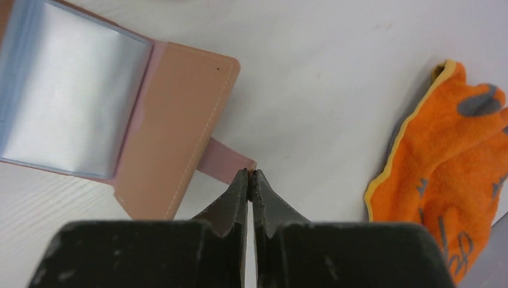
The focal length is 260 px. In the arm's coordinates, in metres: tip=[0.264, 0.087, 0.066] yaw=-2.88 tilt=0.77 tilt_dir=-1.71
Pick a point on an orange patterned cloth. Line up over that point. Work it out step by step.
Orange patterned cloth: at (456, 162)
Spot straight below the gripper: (233, 161)
Offset right in the picture ~ 0.234 m
Offset up in the picture ~ -0.022 m
Picture right, in the arm's axes = (cos(yaw), sin(yaw)) = (cos(-2.88), sin(-2.88)) = (-0.966, -0.259)
Picture up, in the arm's axes = (-sin(yaw), cos(yaw)) = (0.259, -0.966)
Move = offset right * picture right + offset up * picture up = 0.234 * (-0.966, -0.259) + (-0.022) * (0.259, -0.966) = (-0.232, -0.039) m
Target = tip + move = (0.264, 0.087) + (-0.232, -0.039) = (0.032, 0.048) m
Distance to move = sqrt((-0.232)**2 + (-0.039)**2) = 0.235 m
Lined up before moving (within 0.02 m)? 0.235 >= 0.02, so no
